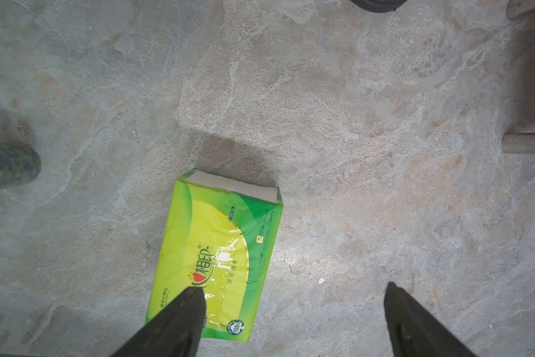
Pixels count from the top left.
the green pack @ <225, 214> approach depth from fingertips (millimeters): 91
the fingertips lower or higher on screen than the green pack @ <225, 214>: lower
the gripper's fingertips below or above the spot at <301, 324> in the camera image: above
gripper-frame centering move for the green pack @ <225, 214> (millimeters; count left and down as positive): 60, 30
